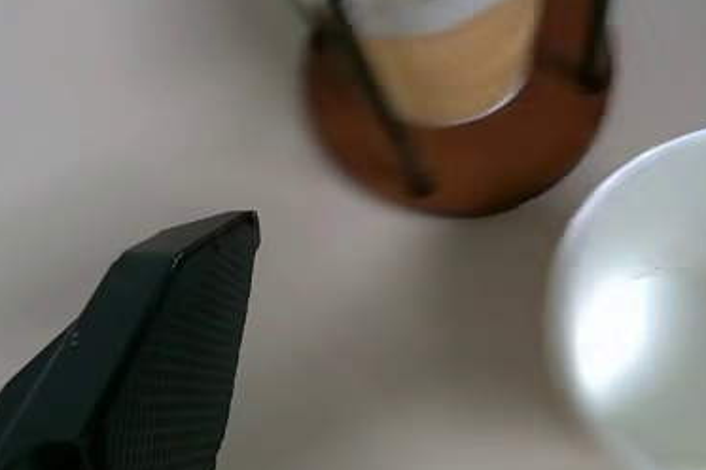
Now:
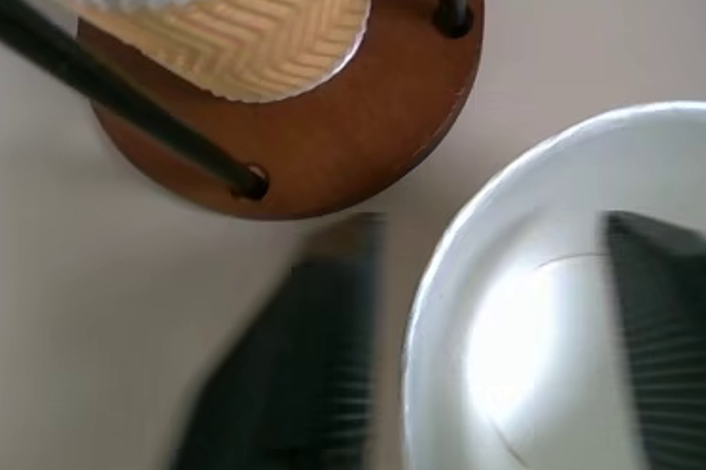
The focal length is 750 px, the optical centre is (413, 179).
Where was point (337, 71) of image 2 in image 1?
[495, 109]
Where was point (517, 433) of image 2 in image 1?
[605, 400]
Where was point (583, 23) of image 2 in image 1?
[695, 97]
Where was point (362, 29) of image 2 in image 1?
[521, 83]
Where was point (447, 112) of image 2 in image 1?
[578, 151]
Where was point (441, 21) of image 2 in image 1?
[583, 79]
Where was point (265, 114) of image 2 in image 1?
[437, 134]
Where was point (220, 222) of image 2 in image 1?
[389, 211]
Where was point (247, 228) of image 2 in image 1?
[409, 218]
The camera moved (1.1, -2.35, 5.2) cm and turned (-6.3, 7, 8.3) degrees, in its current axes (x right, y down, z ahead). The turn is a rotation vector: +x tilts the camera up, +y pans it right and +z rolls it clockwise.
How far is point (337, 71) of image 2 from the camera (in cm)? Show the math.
Match in image 1: (495, 109)
Lens distortion: small
Corrected for the turn = (495, 109) rotated by (6.3, -7, -8.3) degrees = (387, 21)
Parallax in x = 387 - 337 = 50 px
Pixels from centre = 387 - 413 = -26 px
Depth = (focal length * move right - pixels from centre * move ahead) / parallax = (750 * 1.1 - (-26) * 5.2) / 50 = (825 - (-135.2)) / 50 = 960.2 / 50 = 19.2 cm
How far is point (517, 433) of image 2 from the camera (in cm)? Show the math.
Match in image 1: (605, 400)
Lens distortion: small
Corrected for the turn = (605, 400) rotated by (6.3, -7, -8.3) degrees = (529, 287)
Parallax in y = 287 - 433 = -146 px
Pixels from centre = 287 - 179 = 108 px
Depth = (focal length * move down - pixels from centre * move ahead) / parallax = (750 * (-2.35) - 108 * 5.2) / (-146) = (-1762.5 - 561.6) / (-146) = -2324.1 / (-146) = 15.9 cm
